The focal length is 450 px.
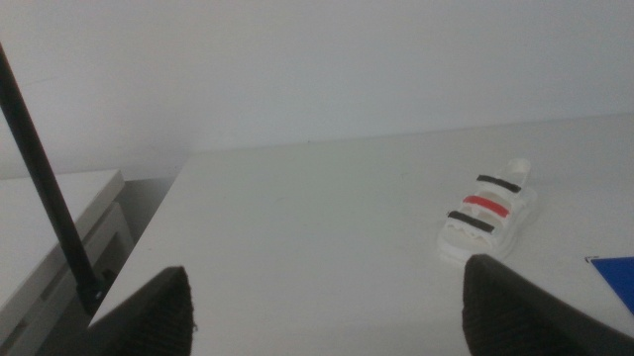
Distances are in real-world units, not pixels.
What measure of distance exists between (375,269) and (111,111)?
1.497 ft

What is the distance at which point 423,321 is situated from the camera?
31.5 cm

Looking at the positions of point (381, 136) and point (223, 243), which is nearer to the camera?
point (223, 243)

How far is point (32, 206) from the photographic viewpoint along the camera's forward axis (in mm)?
566

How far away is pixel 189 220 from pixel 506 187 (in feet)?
1.05

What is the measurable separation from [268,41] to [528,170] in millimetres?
354

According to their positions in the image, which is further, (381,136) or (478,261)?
(381,136)

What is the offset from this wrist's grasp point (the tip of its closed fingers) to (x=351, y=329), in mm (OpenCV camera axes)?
(17, 77, 198)

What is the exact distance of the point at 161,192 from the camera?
0.68 m

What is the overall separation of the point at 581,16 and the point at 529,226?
330 millimetres

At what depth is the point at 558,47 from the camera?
58.4cm

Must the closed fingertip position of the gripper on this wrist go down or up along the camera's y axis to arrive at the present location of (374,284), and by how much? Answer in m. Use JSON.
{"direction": "down", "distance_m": 0.054}

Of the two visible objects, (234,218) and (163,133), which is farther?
(163,133)

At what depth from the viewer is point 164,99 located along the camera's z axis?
2.032 feet

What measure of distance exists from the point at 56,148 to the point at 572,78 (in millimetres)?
726

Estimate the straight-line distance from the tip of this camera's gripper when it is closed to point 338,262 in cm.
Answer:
27.1

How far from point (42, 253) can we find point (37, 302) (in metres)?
0.05

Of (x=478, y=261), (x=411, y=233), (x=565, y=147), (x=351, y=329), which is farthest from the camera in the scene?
(x=565, y=147)

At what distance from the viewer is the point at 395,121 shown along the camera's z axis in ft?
2.07

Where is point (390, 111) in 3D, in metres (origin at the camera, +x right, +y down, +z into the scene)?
(0.096, -0.096, 0.623)

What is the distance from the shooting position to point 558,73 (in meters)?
0.60

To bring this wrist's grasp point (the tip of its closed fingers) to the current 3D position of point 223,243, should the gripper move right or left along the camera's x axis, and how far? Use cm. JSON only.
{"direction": "left", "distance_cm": 9.9}

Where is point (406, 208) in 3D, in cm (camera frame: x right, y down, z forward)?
(8.6, 2.8, 45.3)

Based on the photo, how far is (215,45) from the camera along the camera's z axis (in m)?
0.59

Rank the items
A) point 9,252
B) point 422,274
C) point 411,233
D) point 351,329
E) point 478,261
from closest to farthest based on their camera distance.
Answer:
point 478,261 < point 351,329 < point 422,274 < point 411,233 < point 9,252

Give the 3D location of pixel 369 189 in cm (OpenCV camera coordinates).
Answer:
(5.4, 1.0, 49.9)

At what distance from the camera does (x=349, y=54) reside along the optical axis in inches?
23.20
